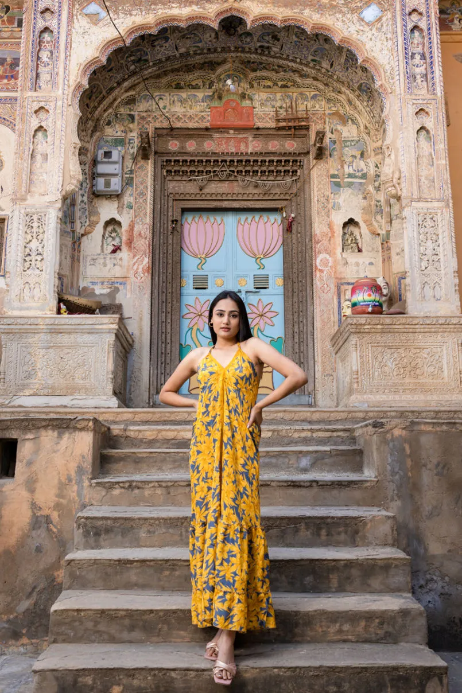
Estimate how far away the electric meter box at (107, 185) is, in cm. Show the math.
Edges: (94, 185), (121, 185)
True span ≈ 36.3 cm
Apparent span = 121 - 94 = 27 px
Focal length ≈ 650 px
Depth = focal length * true span / apparent span = 650 * 36.3 / 27 = 873.9 cm
